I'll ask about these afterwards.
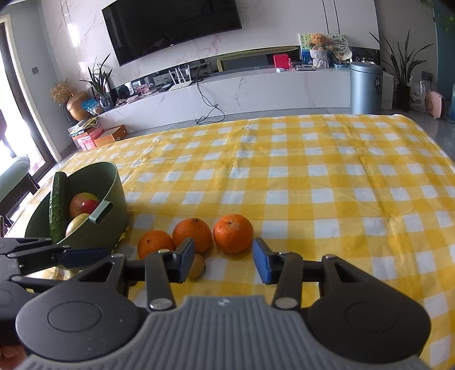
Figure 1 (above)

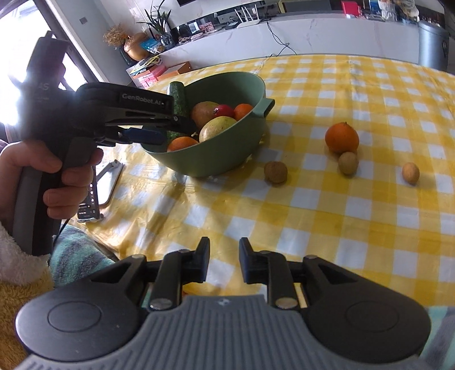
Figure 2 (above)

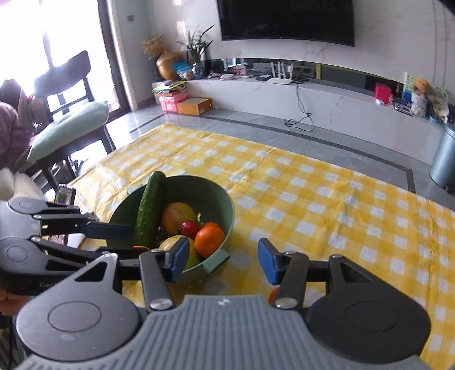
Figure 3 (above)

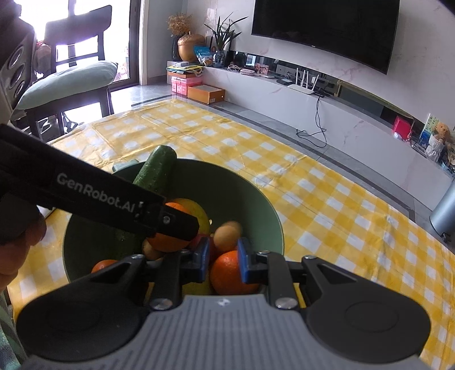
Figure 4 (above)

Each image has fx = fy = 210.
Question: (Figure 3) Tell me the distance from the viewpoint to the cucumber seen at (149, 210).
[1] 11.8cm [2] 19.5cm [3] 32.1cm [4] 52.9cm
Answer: 3

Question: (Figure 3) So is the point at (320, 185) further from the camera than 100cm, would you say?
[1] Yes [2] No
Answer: 2

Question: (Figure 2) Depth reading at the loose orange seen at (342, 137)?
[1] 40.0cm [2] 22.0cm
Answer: 2

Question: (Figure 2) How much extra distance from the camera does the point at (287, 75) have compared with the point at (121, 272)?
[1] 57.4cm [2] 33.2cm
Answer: 2

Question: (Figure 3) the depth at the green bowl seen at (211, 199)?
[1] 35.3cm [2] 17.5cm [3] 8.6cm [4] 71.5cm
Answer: 1

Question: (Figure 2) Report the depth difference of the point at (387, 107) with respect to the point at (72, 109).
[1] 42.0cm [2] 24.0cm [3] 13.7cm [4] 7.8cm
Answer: 3

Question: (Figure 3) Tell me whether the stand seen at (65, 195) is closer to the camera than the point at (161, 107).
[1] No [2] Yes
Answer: 2

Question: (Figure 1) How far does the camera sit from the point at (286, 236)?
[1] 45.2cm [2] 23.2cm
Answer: 2

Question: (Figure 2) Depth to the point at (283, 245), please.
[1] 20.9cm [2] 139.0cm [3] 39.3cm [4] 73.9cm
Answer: 1

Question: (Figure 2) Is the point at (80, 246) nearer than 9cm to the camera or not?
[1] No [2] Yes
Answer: 1

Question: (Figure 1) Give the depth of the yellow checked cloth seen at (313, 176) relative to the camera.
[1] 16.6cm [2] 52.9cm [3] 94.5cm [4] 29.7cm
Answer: 4

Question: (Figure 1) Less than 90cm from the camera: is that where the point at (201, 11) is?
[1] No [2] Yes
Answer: 1

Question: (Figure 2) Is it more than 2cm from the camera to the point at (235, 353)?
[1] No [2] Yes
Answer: 2

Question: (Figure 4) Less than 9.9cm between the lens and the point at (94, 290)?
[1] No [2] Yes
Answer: 2

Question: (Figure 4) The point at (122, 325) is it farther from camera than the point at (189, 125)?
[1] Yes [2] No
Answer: 2

